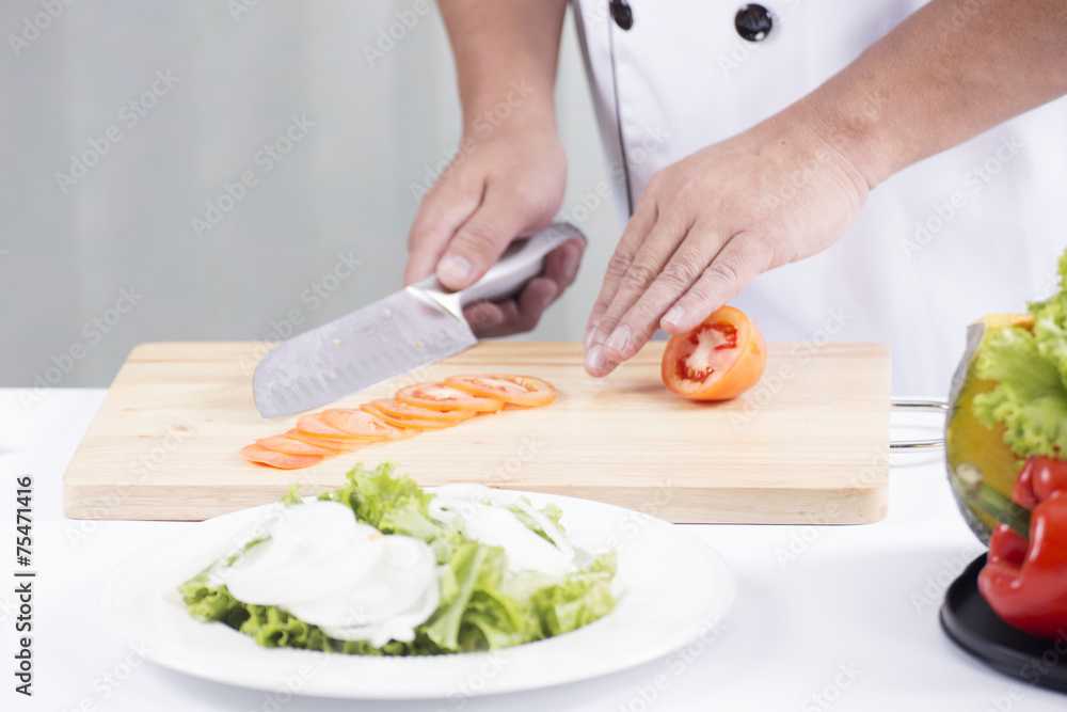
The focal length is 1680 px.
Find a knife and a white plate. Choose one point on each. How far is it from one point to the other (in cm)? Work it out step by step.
Knife: pixel (393, 332), depth ≈ 96.7 cm
White plate: pixel (596, 648), depth ≈ 59.7 cm
Difference in the image plane ≈ 15.6 cm
Depth difference = 96.7 − 59.7 = 37.0 cm
Straight-line distance = √(difference in the image plane² + depth difference²) = √(15.6² + 37.0²) = 40.2 cm
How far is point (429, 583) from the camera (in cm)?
59.9
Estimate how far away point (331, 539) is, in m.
0.605
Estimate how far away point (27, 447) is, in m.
0.876
